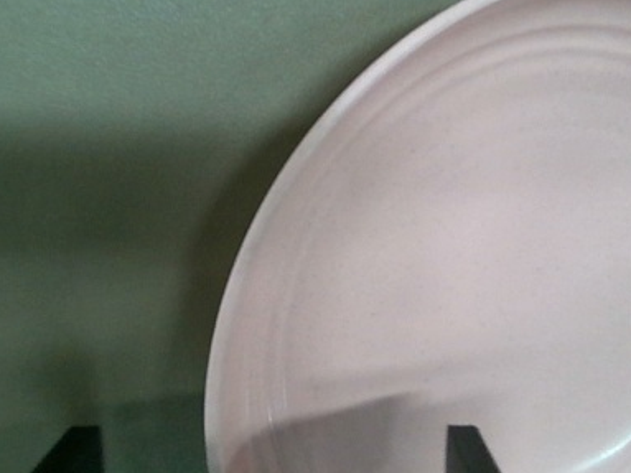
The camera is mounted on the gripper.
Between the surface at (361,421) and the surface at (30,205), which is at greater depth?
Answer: the surface at (361,421)
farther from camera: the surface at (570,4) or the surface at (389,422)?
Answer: the surface at (389,422)
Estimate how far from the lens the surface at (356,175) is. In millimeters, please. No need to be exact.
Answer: around 148 mm
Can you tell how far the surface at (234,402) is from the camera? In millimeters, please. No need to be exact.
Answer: around 141 mm
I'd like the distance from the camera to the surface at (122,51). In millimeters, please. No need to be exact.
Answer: around 131 mm
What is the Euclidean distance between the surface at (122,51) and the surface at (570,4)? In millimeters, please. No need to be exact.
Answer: around 100 mm
